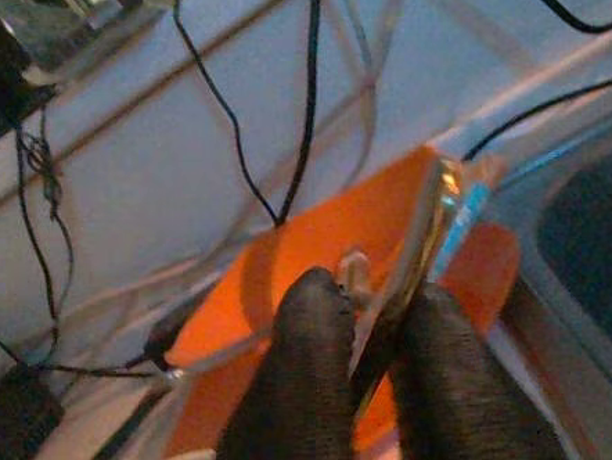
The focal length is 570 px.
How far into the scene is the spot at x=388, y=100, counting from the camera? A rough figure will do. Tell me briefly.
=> The z-distance from the camera to the spot at x=388, y=100 is 18 inches.
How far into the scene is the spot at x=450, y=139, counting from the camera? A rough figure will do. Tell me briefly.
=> The z-distance from the camera to the spot at x=450, y=139 is 18 inches.
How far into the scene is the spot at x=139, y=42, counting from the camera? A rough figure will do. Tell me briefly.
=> The z-distance from the camera to the spot at x=139, y=42 is 17 inches.
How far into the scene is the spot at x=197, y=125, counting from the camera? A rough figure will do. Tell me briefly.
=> The z-distance from the camera to the spot at x=197, y=125 is 18 inches.
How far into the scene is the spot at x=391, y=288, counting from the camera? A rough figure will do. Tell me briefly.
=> The z-distance from the camera to the spot at x=391, y=288 is 3 inches.
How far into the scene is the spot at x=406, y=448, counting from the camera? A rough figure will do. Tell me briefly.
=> The z-distance from the camera to the spot at x=406, y=448 is 3 inches.
